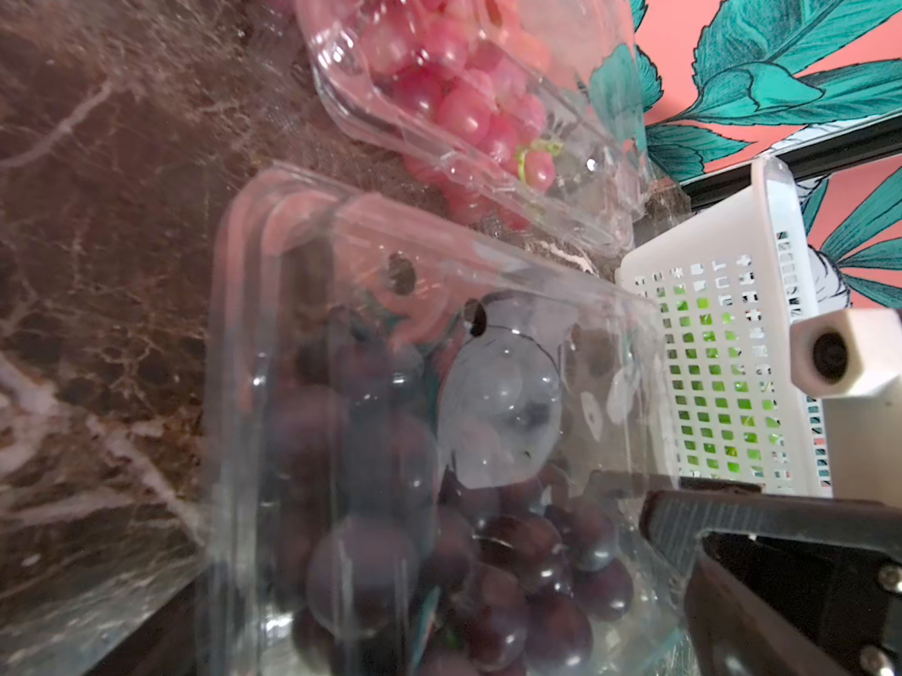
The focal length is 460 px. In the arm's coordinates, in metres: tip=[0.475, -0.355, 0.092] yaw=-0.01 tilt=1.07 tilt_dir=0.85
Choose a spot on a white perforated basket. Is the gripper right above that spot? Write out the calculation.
White perforated basket: pixel (728, 326)
Going straight down, the gripper lands at: (287, 545)
Gap right in the picture ≈ 0.235 m
Gap up in the picture ≈ 0.096 m
Picture right, in the arm's axes = (cos(yaw), sin(yaw)) = (cos(-0.01), sin(-0.01)) = (1.000, -0.010)
Picture up, in the arm's axes = (-sin(yaw), cos(yaw)) = (0.010, 1.000)
Move = gap right * picture right + gap up * picture up = 0.235 * (1.000, -0.010) + 0.096 * (0.010, 1.000) = (0.236, 0.094) m
Target = tip + move = (0.475, -0.355) + (0.236, 0.094) = (0.711, -0.261) m
Distance to move = sqrt(0.236^2 + 0.094^2) = 0.254 m
Lined up (within 0.02 m)? 0.254 >= 0.02, so no
